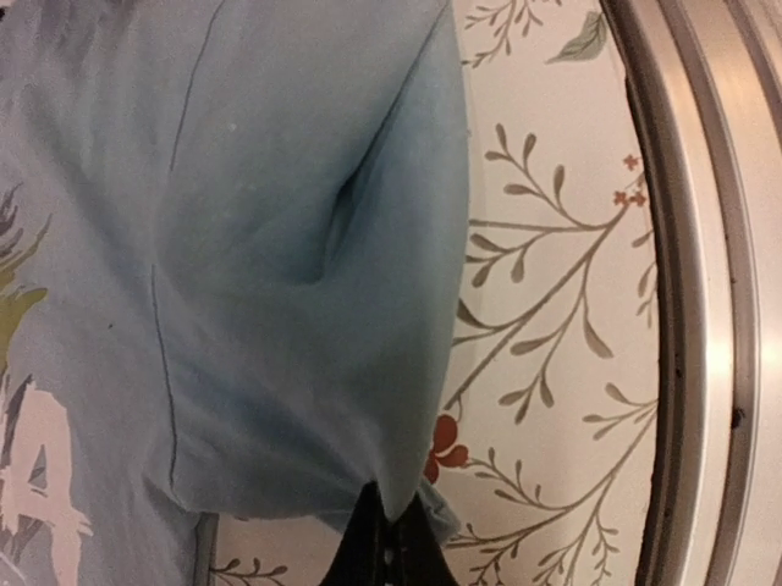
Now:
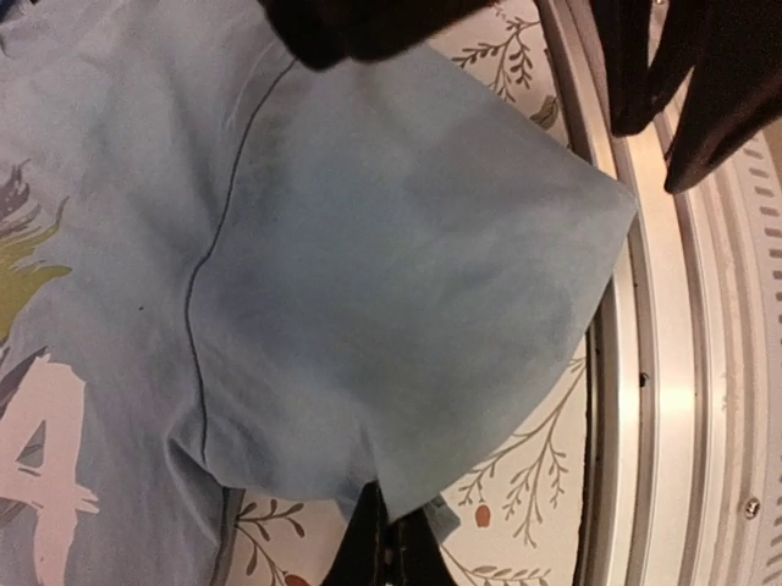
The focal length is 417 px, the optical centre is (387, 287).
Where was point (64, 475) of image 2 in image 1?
[63, 498]
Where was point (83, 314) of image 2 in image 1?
[59, 337]
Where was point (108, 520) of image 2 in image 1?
[101, 543]
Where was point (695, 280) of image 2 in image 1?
out of view
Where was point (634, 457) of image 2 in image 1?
[715, 530]
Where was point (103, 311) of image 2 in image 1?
[73, 334]
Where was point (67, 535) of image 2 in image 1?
[74, 553]
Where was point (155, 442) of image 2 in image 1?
[130, 477]
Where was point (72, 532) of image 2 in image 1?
[78, 552]
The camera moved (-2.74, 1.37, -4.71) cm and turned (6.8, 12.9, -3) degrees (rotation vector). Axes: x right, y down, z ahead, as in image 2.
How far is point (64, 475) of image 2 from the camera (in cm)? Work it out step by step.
Same point in image 1: (63, 498)
Lens distortion: too large to triangulate
Estimated depth ≈ 12.4 cm
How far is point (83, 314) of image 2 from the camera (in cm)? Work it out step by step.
Same point in image 1: (59, 337)
Lens distortion: too large to triangulate
Estimated depth ≈ 13.7 cm
